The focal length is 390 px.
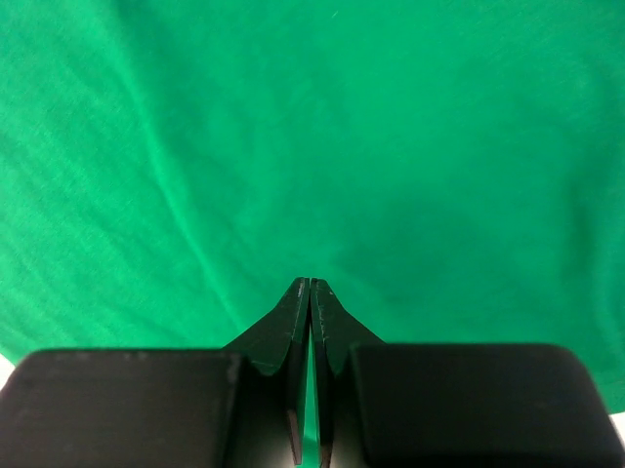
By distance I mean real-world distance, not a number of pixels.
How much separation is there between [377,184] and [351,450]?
0.146m

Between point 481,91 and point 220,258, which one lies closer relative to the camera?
point 481,91

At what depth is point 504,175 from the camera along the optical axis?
16.7cm

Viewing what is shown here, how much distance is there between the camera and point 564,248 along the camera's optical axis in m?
0.174

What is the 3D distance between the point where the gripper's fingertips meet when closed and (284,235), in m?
0.039

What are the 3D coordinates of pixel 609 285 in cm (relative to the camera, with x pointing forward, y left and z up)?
(17.8, -14.1, -2.5)

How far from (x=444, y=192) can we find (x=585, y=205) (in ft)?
0.204

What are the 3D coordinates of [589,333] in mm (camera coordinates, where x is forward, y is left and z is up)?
(188, -138, -50)

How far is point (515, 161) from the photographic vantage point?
164 mm

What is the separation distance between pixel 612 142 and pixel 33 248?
0.273 metres

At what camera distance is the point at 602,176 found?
0.164 metres

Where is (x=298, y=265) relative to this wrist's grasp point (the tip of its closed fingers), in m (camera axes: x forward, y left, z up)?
(0.036, 0.005, 0.005)

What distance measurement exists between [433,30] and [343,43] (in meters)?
0.035

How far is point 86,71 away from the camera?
16.2 cm

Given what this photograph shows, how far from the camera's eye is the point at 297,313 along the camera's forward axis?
4.02 inches

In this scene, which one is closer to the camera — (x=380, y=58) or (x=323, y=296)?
(x=323, y=296)

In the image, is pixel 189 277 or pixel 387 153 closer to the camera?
pixel 387 153

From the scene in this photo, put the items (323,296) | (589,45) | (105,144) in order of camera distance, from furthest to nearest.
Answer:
1. (105,144)
2. (589,45)
3. (323,296)

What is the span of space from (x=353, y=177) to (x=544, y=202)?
0.086m

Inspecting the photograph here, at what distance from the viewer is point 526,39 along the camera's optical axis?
0.148 meters

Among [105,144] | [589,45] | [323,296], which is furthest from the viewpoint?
[105,144]

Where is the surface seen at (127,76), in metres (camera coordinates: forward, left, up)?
(0.162, 0.077, 0.066)

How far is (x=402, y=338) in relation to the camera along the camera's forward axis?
0.196 metres

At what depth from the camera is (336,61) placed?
6.12 inches

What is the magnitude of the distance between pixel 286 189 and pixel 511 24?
11.1 centimetres

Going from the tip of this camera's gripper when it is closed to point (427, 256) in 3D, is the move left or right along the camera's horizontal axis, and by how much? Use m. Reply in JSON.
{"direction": "right", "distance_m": 0.055}

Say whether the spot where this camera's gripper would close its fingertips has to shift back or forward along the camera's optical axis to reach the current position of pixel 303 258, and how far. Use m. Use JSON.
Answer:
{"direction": "forward", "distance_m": 0.035}
